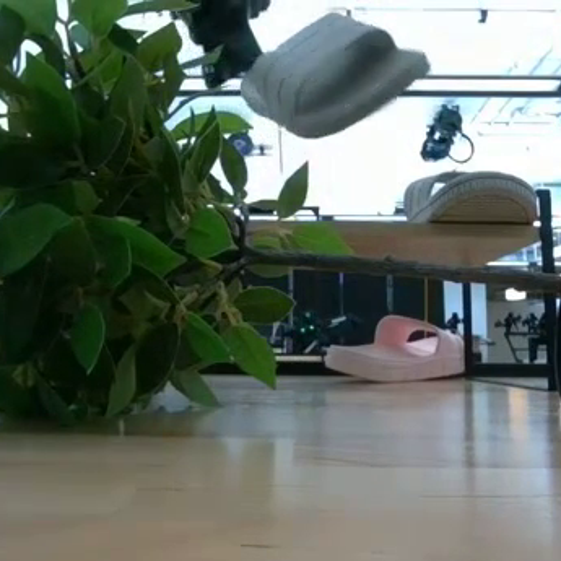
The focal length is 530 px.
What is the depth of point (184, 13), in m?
0.585
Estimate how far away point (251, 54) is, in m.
0.567
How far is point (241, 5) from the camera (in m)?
0.564
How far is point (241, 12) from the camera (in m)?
0.567
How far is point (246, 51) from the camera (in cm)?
56.6
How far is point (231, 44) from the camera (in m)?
0.562
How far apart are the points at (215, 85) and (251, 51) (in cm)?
11.4
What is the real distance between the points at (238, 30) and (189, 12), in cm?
5.6
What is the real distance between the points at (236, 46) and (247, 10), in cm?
4.2
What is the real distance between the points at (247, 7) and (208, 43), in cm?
6.2
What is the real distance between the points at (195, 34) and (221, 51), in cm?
4.0
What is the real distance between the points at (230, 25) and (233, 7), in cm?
1.9
